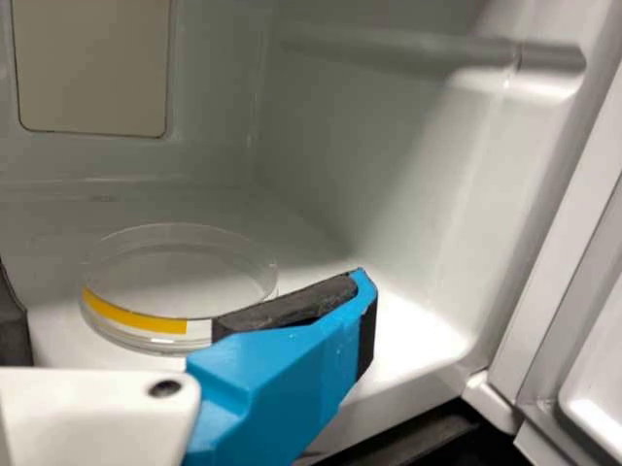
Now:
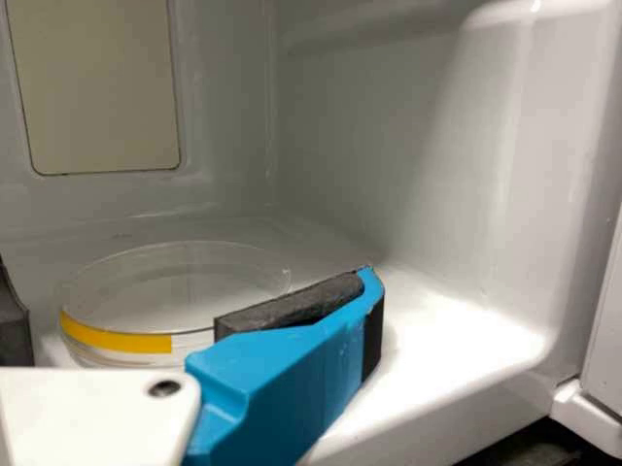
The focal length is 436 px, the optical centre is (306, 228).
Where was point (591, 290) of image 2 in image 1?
[507, 310]
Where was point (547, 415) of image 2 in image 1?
[459, 396]
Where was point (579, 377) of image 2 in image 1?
[488, 369]
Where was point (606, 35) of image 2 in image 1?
[555, 129]
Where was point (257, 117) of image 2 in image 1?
[243, 99]
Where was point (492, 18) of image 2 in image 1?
[472, 84]
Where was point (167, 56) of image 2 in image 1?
[167, 29]
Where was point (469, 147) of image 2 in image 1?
[436, 181]
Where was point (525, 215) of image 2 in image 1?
[469, 245]
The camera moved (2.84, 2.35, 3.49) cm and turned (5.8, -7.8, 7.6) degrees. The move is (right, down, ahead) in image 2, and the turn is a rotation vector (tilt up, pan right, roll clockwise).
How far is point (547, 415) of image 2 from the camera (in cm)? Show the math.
Match in image 1: (459, 396)
Lens distortion: small
With the camera's turn undone = (459, 396) rotated by (-5.8, 7.8, -7.6) degrees = (565, 433)
Shift in x = 565 - 547 = 18 px
Pixels from centre = 565 - 306 = 259 px
Depth = (focal length * move right - pixels from centre * move ahead) / shift = (436 * 2.84 - 259 * 3.49) / 18 = (1238.24 - 903.91) / 18 = 334.33 / 18 = 18.6 cm
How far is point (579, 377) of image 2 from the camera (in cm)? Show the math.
Match in image 1: (488, 369)
Lens distortion: small
With the camera's turn undone = (488, 369) rotated by (-5.8, 7.8, -7.6) degrees = (594, 399)
Shift in y = 399 - 377 = 22 px
Pixels from centre = 399 - 228 = 171 px
Depth = (focal length * move down - pixels from centre * move ahead) / shift = (436 * 2.35 - 171 * 3.49) / 22 = (1024.6 - 596.79) / 22 = 427.81 / 22 = 19.4 cm
